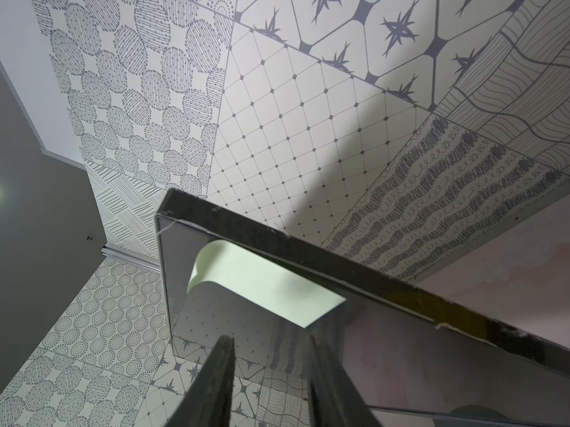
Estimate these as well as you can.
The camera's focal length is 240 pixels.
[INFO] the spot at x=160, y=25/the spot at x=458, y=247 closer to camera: spot at x=160, y=25
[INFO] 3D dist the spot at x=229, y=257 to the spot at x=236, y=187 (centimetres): 48.7
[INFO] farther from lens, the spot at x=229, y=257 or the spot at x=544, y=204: spot at x=544, y=204
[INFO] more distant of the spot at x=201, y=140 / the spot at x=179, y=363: spot at x=179, y=363
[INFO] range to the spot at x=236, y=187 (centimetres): 58.0
